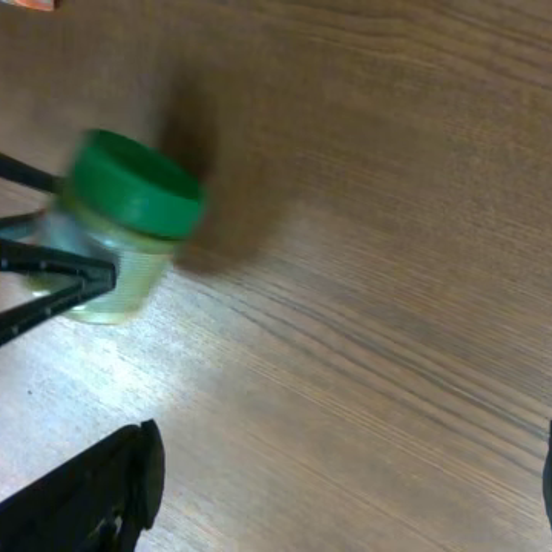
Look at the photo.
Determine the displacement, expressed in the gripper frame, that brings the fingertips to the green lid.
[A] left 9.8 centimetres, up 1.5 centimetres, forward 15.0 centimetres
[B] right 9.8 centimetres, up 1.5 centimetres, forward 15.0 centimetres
[A] left 9.8 centimetres, up 1.5 centimetres, forward 15.0 centimetres
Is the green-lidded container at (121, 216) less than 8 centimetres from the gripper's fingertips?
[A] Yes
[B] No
[B] No
